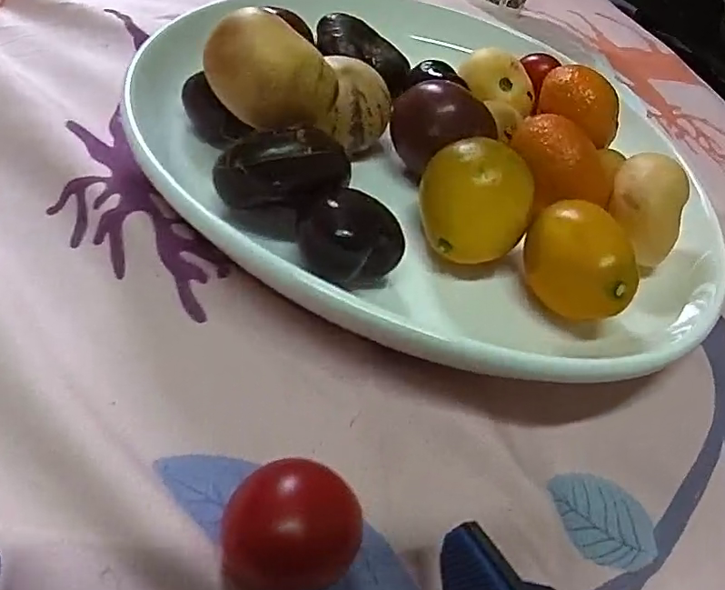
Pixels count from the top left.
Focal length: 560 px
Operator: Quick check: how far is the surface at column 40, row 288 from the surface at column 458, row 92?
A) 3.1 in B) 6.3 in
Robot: B
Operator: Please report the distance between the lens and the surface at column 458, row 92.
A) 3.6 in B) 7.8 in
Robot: B
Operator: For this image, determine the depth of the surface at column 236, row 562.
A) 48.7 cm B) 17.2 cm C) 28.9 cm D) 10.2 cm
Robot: D
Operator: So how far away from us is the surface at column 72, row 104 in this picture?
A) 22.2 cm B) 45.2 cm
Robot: A
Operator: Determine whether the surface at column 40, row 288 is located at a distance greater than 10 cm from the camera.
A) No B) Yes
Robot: B
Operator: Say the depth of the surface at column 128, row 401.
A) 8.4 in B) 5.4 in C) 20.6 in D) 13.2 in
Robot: B
